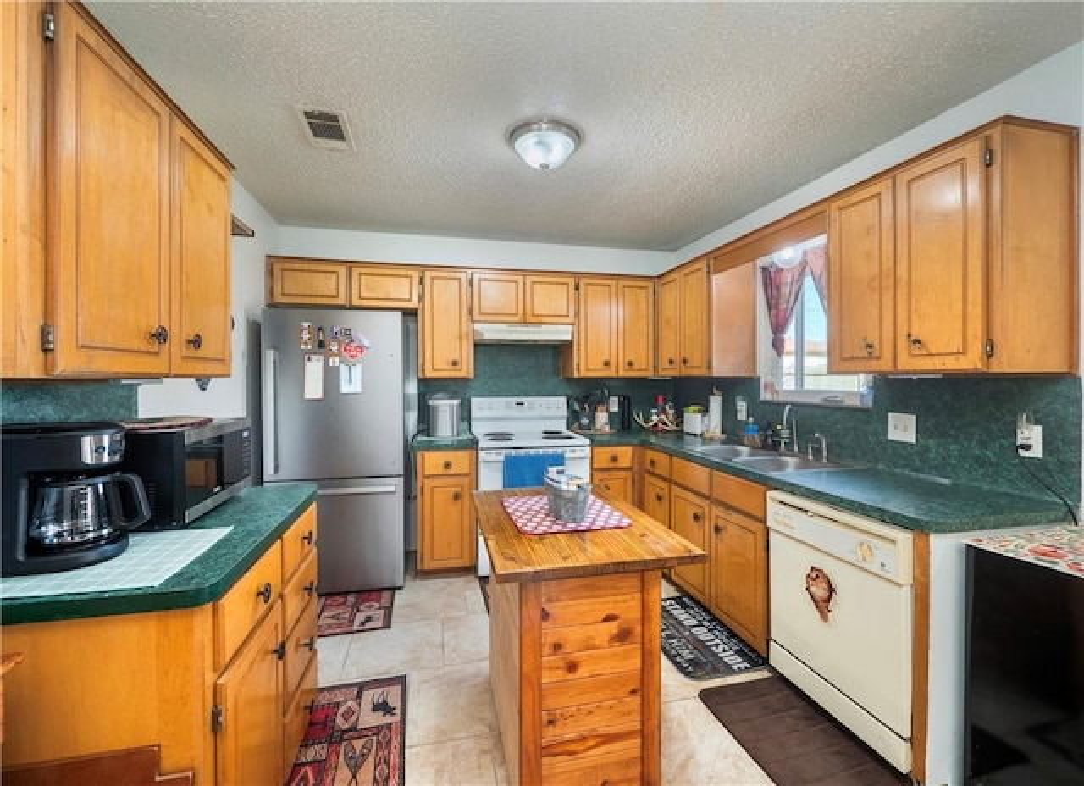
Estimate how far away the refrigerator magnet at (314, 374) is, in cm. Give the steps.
Edge pixels: (314, 353), (313, 400)
Actual span ≈ 29.8 cm
Apparent span = sqrt((314 - 313)^2 + (400 - 353)^2) = 47 px
Focal length ≈ 460 px
Distance = focal length * actual span / apparent span = 460 * 29.8 / 47 = 291.7 cm
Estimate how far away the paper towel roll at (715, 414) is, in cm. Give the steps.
Edge pixels: (715, 394), (715, 435)
Actual span ≈ 30.4 cm
Apparent span = 435 - 394 = 41 px
Distance = focal length * actual span / apparent span = 460 * 30.4 / 41 = 341.1 cm
